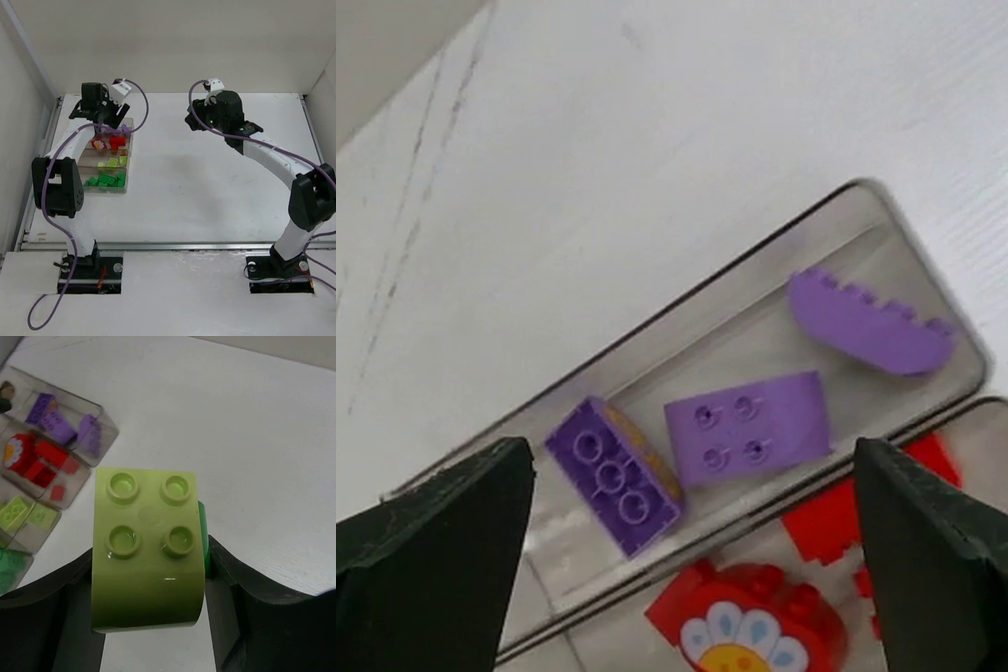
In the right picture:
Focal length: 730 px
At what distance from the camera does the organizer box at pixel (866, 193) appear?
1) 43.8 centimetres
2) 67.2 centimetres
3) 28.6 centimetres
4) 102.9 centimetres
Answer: 3) 28.6 centimetres
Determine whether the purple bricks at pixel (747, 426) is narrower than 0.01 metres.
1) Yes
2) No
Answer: 2) No
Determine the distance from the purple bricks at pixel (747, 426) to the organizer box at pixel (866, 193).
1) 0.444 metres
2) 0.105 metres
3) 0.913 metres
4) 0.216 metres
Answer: 2) 0.105 metres
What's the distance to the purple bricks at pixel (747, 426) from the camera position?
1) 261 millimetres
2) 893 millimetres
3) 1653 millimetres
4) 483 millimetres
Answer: 1) 261 millimetres
